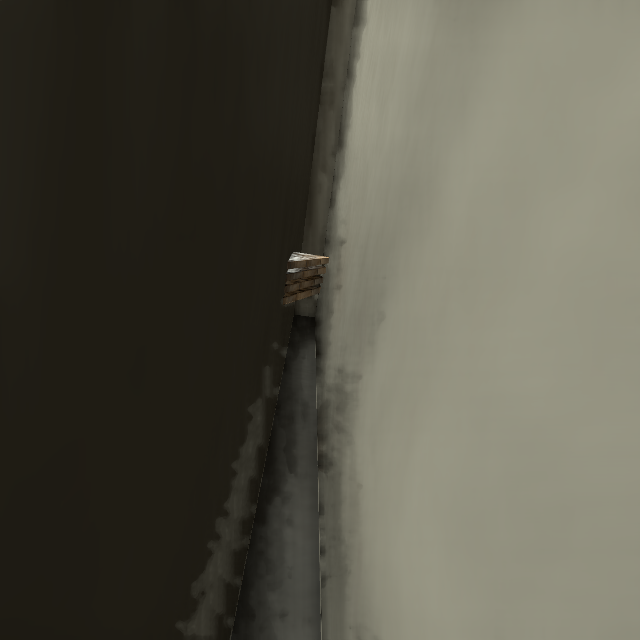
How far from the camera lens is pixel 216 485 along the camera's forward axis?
401 millimetres

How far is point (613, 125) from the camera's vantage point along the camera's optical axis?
0.18 metres

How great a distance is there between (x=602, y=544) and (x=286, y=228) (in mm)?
899

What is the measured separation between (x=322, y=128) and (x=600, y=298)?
11.215 feet

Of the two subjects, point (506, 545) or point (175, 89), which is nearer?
point (175, 89)

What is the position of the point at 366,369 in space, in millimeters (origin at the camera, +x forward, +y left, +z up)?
(725, -65, -70)

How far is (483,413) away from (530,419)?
0.176 ft

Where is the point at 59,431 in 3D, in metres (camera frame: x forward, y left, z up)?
(0.111, 0.056, -0.024)

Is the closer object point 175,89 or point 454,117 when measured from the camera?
point 175,89

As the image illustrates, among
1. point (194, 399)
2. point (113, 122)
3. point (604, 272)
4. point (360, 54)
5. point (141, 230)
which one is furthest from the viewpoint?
point (360, 54)

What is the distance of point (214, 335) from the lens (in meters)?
0.30

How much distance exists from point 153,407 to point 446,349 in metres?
0.22

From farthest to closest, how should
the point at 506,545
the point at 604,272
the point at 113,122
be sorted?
the point at 506,545
the point at 604,272
the point at 113,122

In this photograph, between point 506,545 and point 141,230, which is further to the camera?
point 506,545

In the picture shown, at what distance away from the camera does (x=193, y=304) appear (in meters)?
0.23

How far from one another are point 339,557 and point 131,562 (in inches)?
25.38

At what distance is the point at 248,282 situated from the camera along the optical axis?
1.471 ft

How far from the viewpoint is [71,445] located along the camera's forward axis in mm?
118

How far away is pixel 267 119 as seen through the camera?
1.437ft

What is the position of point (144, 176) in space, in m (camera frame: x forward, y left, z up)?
(0.145, 0.050, 0.041)

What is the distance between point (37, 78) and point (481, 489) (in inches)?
9.85

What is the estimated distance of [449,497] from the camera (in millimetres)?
307

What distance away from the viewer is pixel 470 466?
279 mm
